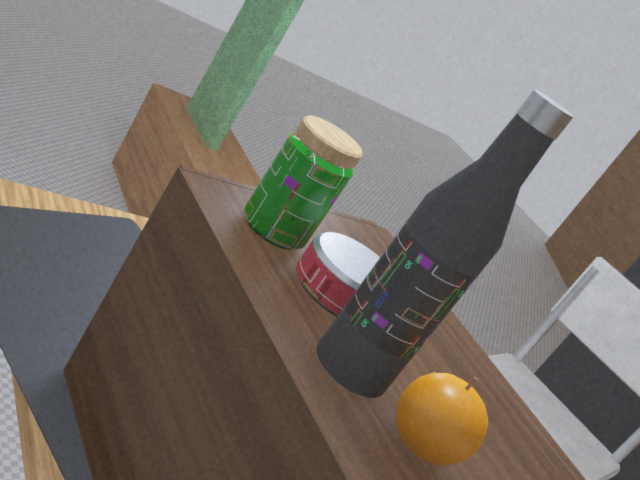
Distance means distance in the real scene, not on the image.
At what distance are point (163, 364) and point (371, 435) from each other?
20.7 cm

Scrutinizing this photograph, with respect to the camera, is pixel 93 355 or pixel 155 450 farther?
pixel 93 355

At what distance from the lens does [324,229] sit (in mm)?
736

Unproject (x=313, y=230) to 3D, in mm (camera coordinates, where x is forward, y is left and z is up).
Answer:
(648, 6, 8)

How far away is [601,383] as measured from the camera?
2807 mm

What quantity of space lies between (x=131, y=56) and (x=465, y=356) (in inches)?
143.55

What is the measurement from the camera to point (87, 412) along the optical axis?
2.317ft

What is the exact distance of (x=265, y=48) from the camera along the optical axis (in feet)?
7.824

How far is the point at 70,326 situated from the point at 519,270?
420.4 cm

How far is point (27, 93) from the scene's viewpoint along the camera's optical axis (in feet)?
9.736

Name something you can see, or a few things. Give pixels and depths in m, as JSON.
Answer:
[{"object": "bottle", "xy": [436, 255], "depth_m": 0.481}]

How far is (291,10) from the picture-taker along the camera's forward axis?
7.674 feet

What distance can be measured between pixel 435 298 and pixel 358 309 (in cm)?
5.5

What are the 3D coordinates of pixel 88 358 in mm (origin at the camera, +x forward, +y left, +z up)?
(726, 222, -114)

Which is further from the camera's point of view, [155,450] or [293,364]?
[155,450]

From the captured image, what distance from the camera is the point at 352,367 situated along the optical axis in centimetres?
51.9

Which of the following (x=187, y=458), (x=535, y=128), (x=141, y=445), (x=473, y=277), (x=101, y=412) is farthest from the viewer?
(x=101, y=412)

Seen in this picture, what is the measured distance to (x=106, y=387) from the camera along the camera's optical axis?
2.257 ft
